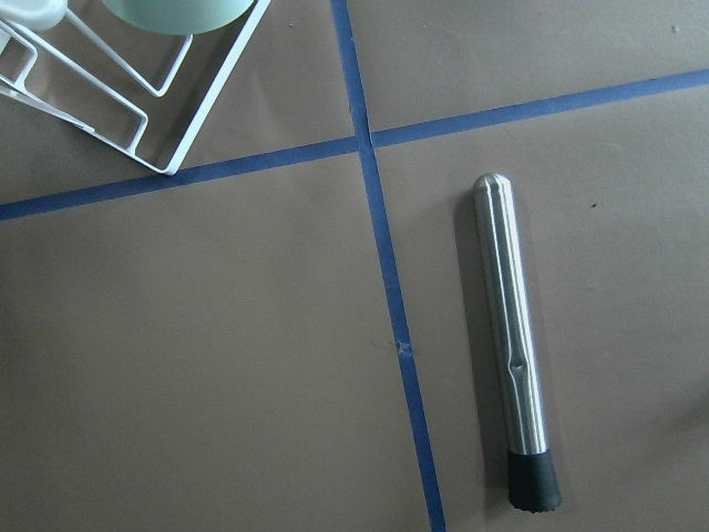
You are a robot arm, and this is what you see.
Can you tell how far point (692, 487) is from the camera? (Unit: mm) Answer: Estimated at 341 mm.
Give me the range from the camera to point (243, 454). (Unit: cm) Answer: Roughly 33.5 cm from the viewpoint.
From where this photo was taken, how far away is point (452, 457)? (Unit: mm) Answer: About 337 mm from the camera.
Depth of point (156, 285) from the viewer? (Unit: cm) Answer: Its depth is about 32.8 cm.
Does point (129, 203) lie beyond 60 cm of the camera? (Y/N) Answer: N
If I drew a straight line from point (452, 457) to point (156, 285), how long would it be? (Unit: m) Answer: Estimated: 0.221 m.
